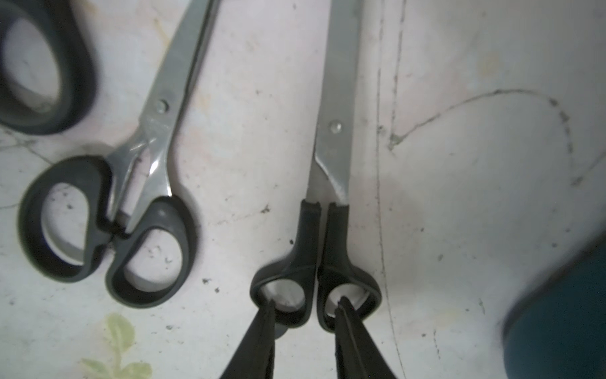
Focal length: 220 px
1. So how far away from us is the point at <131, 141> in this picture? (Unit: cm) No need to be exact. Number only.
7
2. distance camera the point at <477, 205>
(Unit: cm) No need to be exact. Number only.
9
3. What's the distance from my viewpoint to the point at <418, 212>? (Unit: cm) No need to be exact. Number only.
9
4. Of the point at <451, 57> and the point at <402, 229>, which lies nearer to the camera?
point at <451, 57>
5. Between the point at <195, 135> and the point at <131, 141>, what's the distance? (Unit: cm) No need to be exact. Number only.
2
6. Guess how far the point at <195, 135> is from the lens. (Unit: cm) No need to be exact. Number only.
8
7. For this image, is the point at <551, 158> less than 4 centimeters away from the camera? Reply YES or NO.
NO
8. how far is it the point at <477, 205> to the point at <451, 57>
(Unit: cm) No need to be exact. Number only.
5
